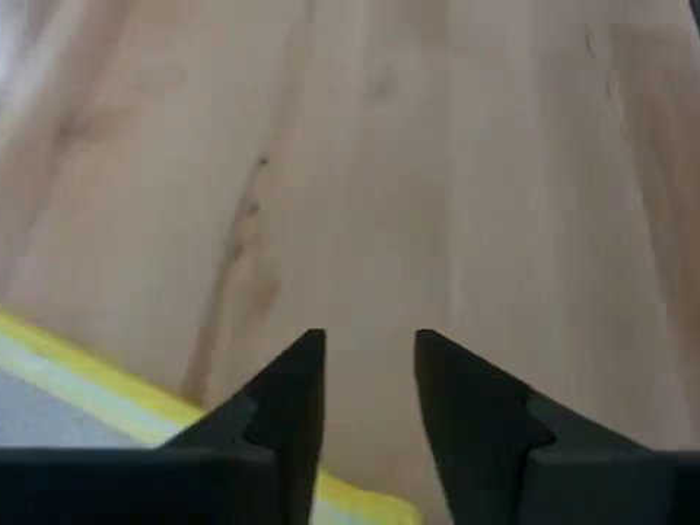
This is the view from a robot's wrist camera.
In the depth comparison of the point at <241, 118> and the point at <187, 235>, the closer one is the point at <187, 235>.
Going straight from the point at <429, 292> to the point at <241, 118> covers 123 millimeters.
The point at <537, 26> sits 267 millimeters from the camera.
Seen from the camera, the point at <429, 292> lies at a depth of 193 millimeters.
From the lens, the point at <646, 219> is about 213 millimeters away.
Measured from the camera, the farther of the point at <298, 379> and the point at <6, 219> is the point at <6, 219>.
